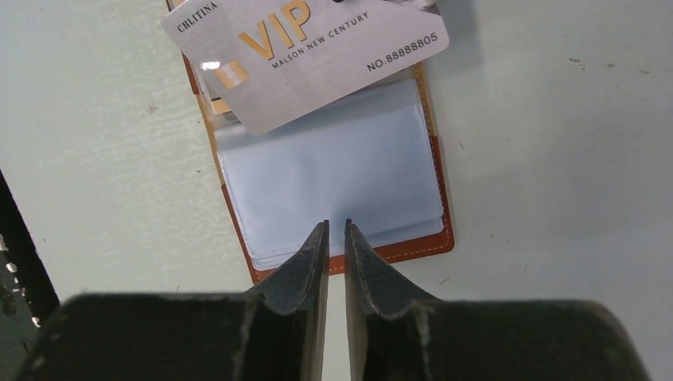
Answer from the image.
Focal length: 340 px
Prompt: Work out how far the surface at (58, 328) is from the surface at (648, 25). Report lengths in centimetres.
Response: approximately 21.6 centimetres

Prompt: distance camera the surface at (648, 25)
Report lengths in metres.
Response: approximately 0.148 metres

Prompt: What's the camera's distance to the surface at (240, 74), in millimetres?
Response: approximately 125 millimetres

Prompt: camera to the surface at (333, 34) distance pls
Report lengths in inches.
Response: approximately 4.4 inches

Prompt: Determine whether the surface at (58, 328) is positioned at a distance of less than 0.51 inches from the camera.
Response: no

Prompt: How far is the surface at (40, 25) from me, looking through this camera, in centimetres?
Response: approximately 15.6 centimetres

